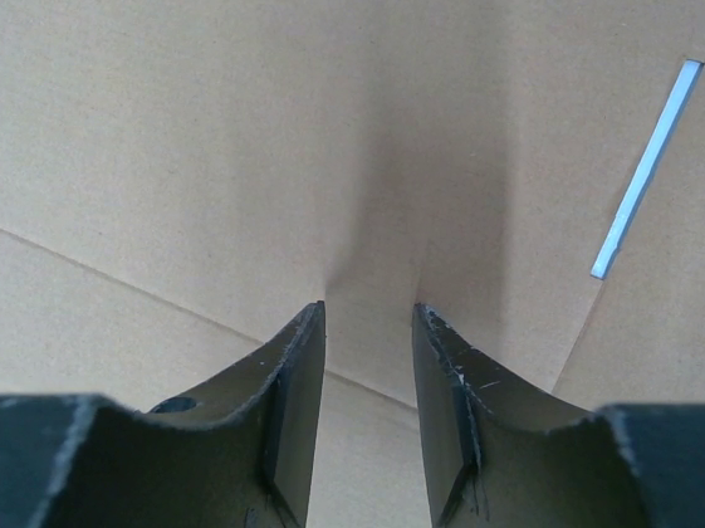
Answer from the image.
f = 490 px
Operator: Straight-line distance, point column 598, row 121 to the bare cardboard at pixel column 215, row 143?
(A) 12 cm (B) 23 cm
Robot: A
Operator: Is it the case that the bare cardboard at pixel column 215, row 143 is closer to the camera than the slit at pixel column 645, row 166?
(A) Yes (B) No
Robot: B
Operator: Let me know the depth of point column 598, row 121.
(A) 6 cm (B) 13 cm
Robot: B
Operator: whats closer to the camera point column 161, row 64 or point column 35, row 213
(A) point column 161, row 64 (B) point column 35, row 213
Robot: A
Operator: please estimate depth for point column 688, row 112
(A) 6 cm (B) 3 cm (C) 12 cm (D) 25 cm
Robot: C
Operator: Say the depth of point column 329, row 34.
(A) 4 cm (B) 29 cm (C) 7 cm (D) 14 cm
Robot: D
